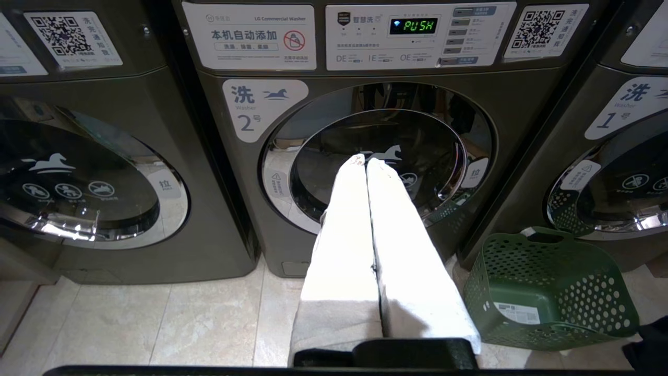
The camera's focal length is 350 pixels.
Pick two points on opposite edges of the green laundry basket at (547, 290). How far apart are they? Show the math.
Actual size ≈ 38.6 cm
Edges: (536, 226), (558, 350)
Size in the image = √((558 − 536)² + (350 − 226)²) = 126 px
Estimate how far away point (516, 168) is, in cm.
86.5
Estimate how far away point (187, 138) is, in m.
0.718
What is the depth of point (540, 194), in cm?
87.4
